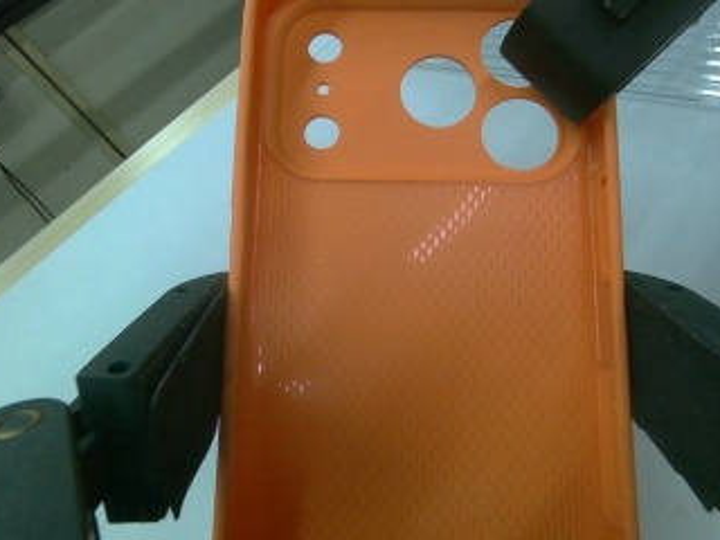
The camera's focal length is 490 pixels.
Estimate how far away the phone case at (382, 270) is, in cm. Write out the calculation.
Physical span: about 6.9 cm
Endpoints: (232, 270), (622, 270)
Apparent span = 622 - 232 = 390 px
Distance from the camera = focal length * physical span / apparent span = 490 * 6.9 / 390 = 8.7 cm
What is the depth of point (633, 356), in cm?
8.4
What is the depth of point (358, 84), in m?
0.098
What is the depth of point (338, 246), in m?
0.093
